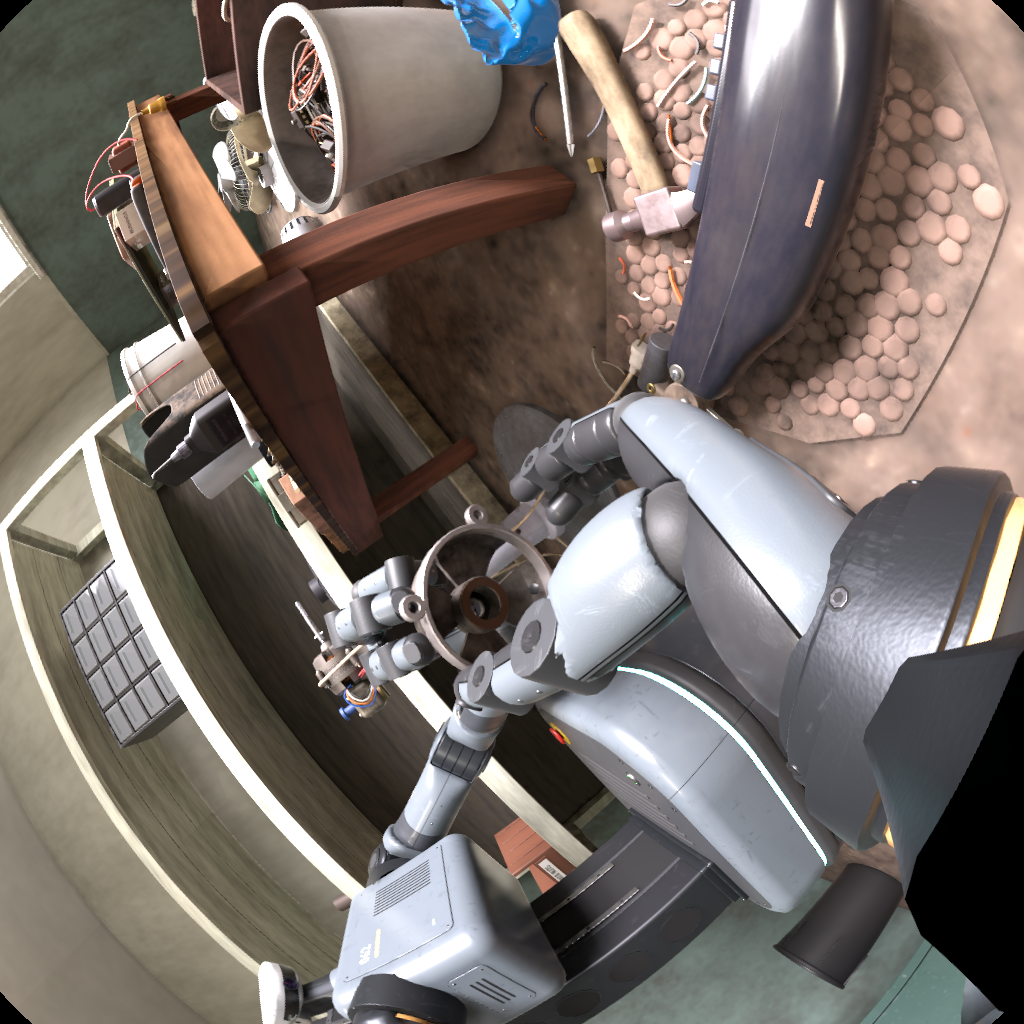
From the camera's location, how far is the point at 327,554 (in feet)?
2.697

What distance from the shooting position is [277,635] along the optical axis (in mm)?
1116

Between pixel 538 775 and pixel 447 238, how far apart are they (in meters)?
1.378

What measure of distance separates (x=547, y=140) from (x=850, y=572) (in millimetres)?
421

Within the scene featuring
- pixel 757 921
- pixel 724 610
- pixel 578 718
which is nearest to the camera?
pixel 724 610

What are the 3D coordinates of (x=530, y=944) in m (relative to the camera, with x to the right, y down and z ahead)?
(0.021, 0.483, 0.295)

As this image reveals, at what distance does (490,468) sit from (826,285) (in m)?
0.730

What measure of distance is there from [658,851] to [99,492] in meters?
1.393

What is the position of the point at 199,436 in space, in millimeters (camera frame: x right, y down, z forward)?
(-410, -99, 444)

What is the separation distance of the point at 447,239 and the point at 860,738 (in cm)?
35.1

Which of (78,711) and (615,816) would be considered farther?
(615,816)

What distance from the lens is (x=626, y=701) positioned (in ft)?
1.227

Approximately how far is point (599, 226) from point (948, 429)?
1.078 feet

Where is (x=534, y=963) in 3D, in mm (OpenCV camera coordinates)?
(24, 483, 266)

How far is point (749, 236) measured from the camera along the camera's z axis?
0.563ft

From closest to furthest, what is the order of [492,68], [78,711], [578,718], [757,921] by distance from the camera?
1. [492,68]
2. [578,718]
3. [78,711]
4. [757,921]

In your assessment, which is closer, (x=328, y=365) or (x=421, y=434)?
(x=328, y=365)

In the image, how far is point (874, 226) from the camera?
143mm

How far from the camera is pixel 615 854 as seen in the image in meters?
0.487

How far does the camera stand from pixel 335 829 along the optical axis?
0.802 meters

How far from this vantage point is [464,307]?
1.889 feet

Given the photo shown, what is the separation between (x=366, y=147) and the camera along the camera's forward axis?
241 mm

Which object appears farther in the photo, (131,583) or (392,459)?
(392,459)
